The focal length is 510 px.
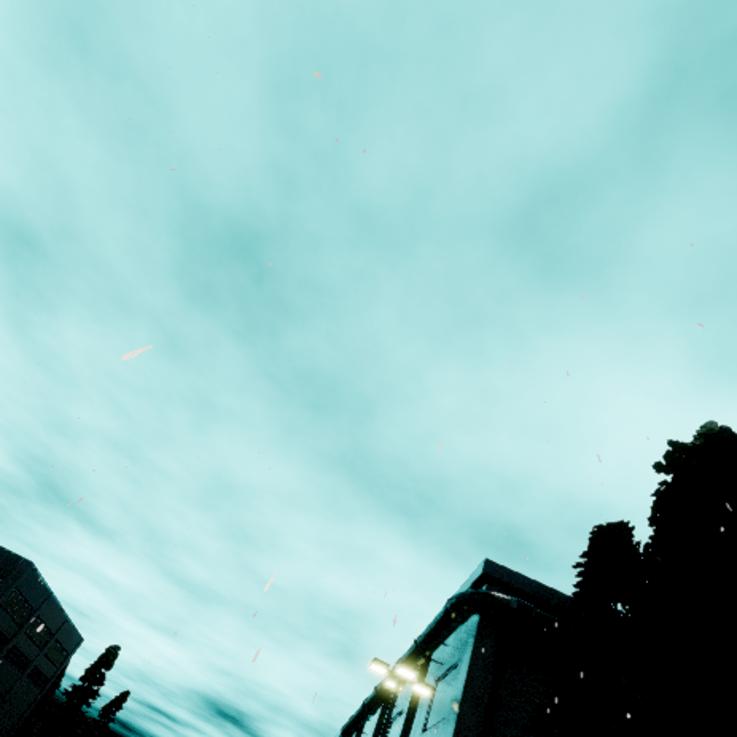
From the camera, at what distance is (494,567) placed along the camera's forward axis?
21.9m

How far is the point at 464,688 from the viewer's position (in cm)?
1865

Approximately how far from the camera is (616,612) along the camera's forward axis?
1657 cm

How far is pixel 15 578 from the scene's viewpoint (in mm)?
48257

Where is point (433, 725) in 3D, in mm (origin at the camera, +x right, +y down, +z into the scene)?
(3061, 16717, 22080)

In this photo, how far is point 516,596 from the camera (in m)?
21.8

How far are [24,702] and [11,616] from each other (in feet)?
58.7

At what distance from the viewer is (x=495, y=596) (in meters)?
20.6

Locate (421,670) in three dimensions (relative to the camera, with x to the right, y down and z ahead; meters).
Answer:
(3.09, 17.78, 27.84)

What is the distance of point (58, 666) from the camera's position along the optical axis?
62.8 meters

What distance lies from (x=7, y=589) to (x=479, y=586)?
159ft

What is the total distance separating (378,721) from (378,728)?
38 cm

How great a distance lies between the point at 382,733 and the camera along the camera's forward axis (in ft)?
55.2

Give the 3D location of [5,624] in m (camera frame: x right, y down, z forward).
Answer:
(-36.59, 26.65, 49.46)

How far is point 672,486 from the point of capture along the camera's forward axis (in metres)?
12.2
